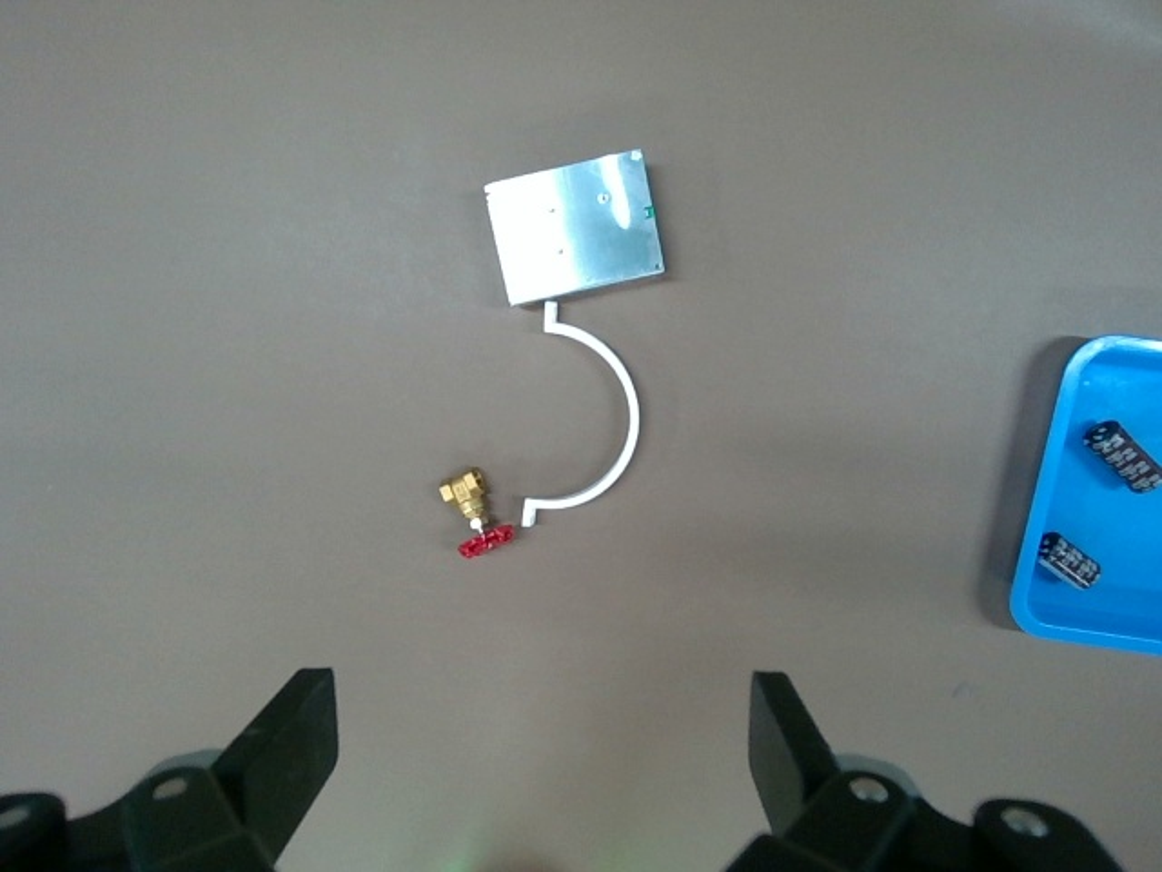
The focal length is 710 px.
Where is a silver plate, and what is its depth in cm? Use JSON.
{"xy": [574, 227], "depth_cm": 56.9}
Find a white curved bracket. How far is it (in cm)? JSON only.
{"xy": [534, 504], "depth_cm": 62.7}
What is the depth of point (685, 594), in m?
0.652
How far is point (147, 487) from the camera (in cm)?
66.7
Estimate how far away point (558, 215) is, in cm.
56.8
